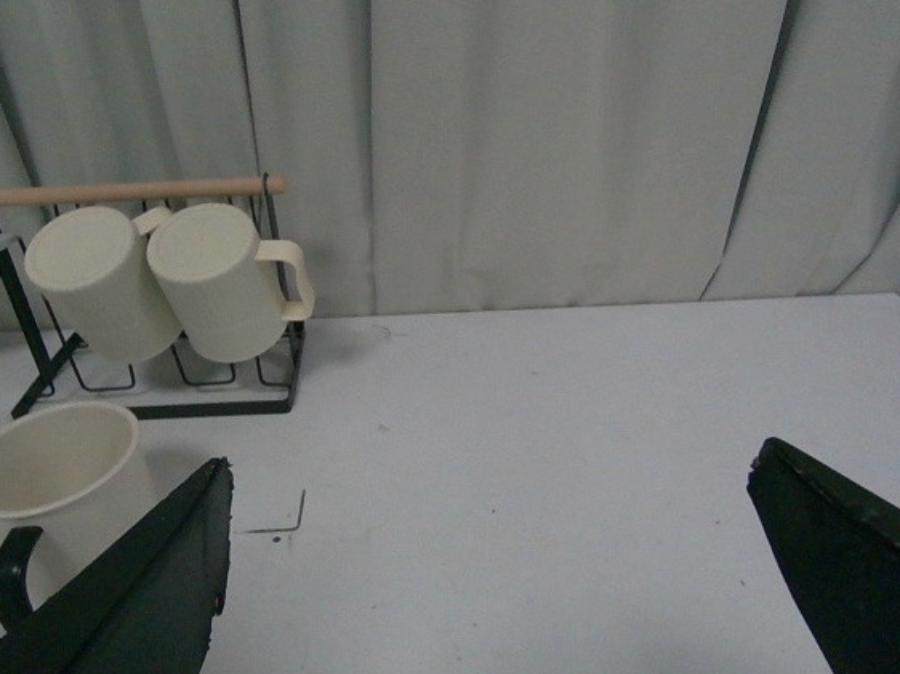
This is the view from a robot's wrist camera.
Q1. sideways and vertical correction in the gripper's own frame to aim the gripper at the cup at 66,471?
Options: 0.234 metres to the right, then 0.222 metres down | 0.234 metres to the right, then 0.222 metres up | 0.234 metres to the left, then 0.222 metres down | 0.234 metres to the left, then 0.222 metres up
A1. 0.234 metres to the left, then 0.222 metres down

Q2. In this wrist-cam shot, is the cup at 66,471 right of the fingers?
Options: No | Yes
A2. No

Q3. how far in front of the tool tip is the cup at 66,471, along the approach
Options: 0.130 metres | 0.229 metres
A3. 0.229 metres

